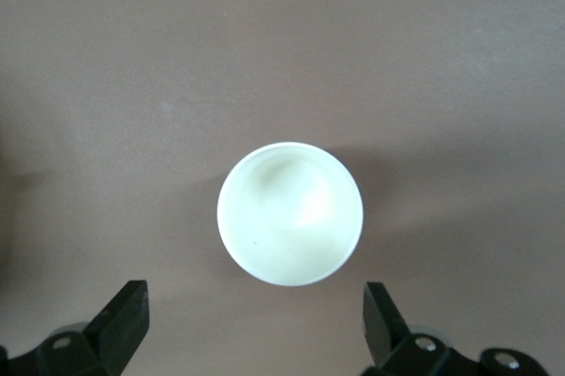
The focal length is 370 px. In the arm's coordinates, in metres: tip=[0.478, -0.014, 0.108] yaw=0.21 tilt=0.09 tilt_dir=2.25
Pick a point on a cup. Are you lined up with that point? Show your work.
Cup: pixel (291, 213)
Spot straight below the gripper: (261, 280)
Error right in the image ≈ 0.015 m
Error up in the image ≈ 0.023 m
Image right, in the arm's axes = (cos(yaw), sin(yaw)) = (cos(0.21), sin(0.21)) = (0.978, 0.208)
Image up, in the arm's axes = (-sin(yaw), cos(yaw)) = (-0.208, 0.978)
Move = error right · image right + error up · image up = 0.015 · (0.978, 0.208) + 0.023 · (-0.208, 0.978) = (0.010, 0.026) m
Goal = tip + move = (0.478, -0.014) + (0.010, 0.026) = (0.488, 0.012) m
Length of the move = √(0.010² + 0.026²) = 0.028 m
Lined up (within 0.02 m)? 0.028 ≥ 0.02, so no
